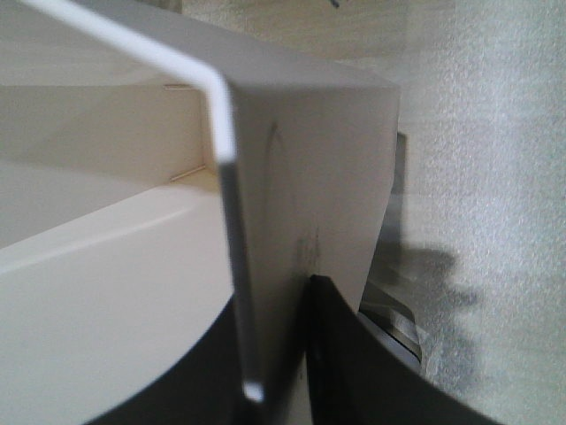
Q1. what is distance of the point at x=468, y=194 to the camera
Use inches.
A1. 27.7

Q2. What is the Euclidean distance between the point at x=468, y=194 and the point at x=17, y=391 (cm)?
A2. 65.0

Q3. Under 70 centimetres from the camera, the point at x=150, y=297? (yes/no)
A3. Yes.

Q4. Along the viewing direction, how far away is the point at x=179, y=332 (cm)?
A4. 27.9

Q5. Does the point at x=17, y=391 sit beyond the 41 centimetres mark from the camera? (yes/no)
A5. No.

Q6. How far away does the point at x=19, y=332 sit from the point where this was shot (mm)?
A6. 280

